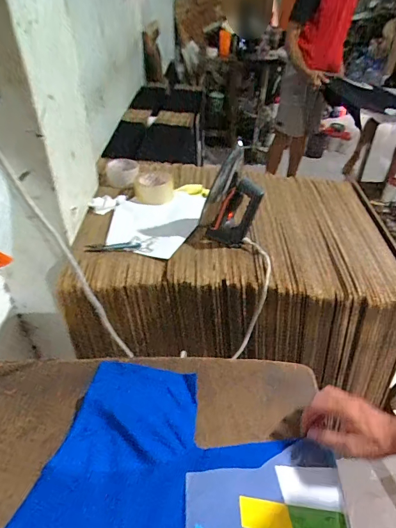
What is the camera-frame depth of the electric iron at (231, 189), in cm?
83.8
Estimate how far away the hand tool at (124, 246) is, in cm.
79.9
